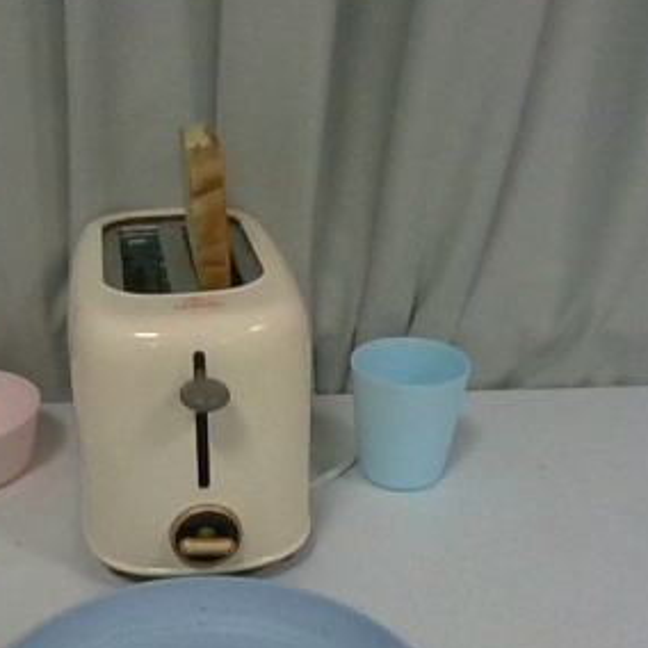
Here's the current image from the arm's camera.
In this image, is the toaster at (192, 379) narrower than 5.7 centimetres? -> nope
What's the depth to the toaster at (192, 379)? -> The toaster at (192, 379) sits about 0.450 metres away.
